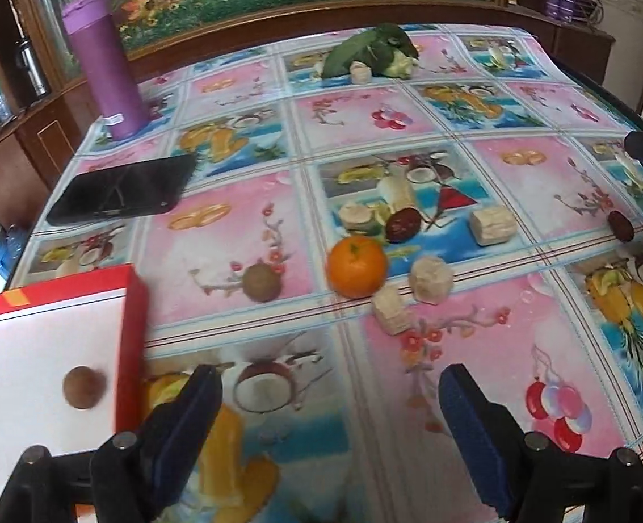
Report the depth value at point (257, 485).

14.0 cm.

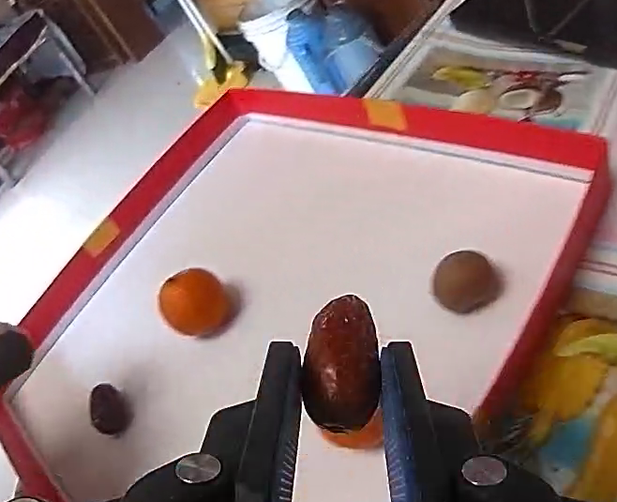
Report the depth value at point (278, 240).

30.6 cm.

